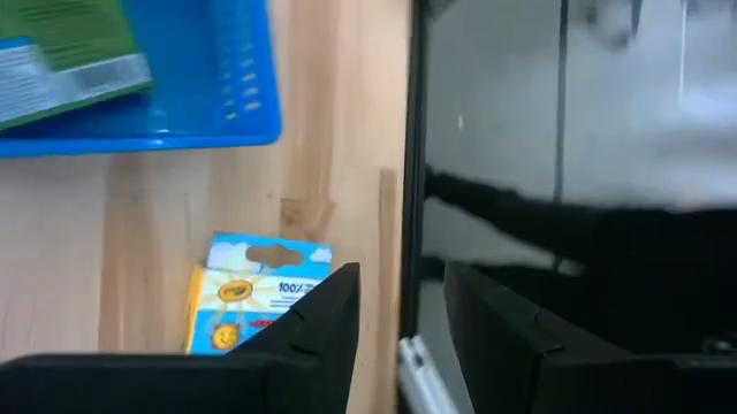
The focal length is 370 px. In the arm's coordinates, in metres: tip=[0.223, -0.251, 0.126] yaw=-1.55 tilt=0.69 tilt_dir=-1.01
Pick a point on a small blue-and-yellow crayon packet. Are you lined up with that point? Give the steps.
Small blue-and-yellow crayon packet: at (250, 294)
Going straight down, the gripper lands at: (263, 241)
Offset right in the image ≈ -0.014 m
Offset up in the image ≈ -0.025 m
Image right, in the arm's axes = (cos(yaw), sin(yaw)) = (cos(-1.55), sin(-1.55)) = (0.021, -1.000)
Image up, in the arm's axes = (-sin(yaw), cos(yaw)) = (1.000, 0.021)
Move = offset right * image right + offset up * image up = -0.014 * (0.021, -1.000) + (-0.025) * (1.000, 0.021) = (-0.025, 0.013) m
New position = tip + move = (0.223, -0.251) + (-0.025, 0.013) = (0.198, -0.238) m
Length of the move = sqrt((-0.025)^2 + 0.013^2) = 0.028 m
Lined up (within 0.02 m)? 0.028 >= 0.02, so no
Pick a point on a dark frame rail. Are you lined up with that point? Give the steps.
Dark frame rail: at (411, 173)
Going straight down, the gripper lands at: (263, 241)
Offset right in the image ≈ 0.117 m
Offset up in the image ≈ 0.045 m
Image right, in the arm's axes = (cos(yaw), sin(yaw)) = (cos(-1.55), sin(-1.55)) = (0.021, -1.000)
Image up, in the arm's axes = (-sin(yaw), cos(yaw)) = (1.000, 0.021)
Move = offset right * image right + offset up * image up = 0.117 * (0.021, -1.000) + 0.045 * (1.000, 0.021) = (0.047, -0.116) m
New position = tip + move = (0.223, -0.251) + (0.047, -0.116) = (0.270, -0.367) m
Length of the move = sqrt(0.047^2 + (-0.116)^2) = 0.125 m
Lined up (within 0.02 m)? 0.125 >= 0.02, so no
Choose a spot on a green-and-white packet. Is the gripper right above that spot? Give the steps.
Green-and-white packet: at (58, 52)
Going straight down, the gripper lands at: (263, 241)
Offset right in the image ≈ -0.088 m
Offset up in the image ≈ 0.081 m
Image right, in the arm's axes = (cos(yaw), sin(yaw)) = (cos(-1.55), sin(-1.55)) = (0.021, -1.000)
Image up, in the arm's axes = (-sin(yaw), cos(yaw)) = (1.000, 0.021)
Move = offset right * image right + offset up * image up = -0.088 * (0.021, -1.000) + 0.081 * (1.000, 0.021) = (0.079, 0.090) m
New position = tip + move = (0.223, -0.251) + (0.079, 0.090) = (0.302, -0.161) m
Length of the move = sqrt(0.079^2 + 0.090^2) = 0.120 m
Lined up (within 0.02 m)? 0.120 >= 0.02, so no
